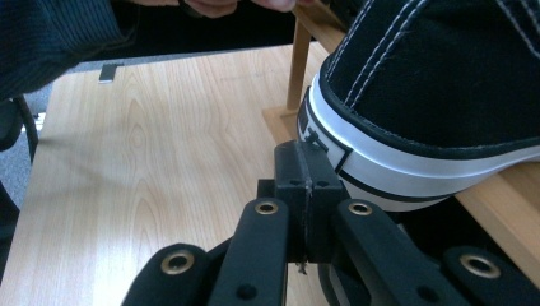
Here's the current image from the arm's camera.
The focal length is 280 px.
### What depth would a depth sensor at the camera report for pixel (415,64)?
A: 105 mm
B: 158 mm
A

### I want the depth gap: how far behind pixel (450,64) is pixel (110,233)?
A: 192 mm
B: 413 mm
A

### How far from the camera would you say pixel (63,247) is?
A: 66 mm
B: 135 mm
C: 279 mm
C

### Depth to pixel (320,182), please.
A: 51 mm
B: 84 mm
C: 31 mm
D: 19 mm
B

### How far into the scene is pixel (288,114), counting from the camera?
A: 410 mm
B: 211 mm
A

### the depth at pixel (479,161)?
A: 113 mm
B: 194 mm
A

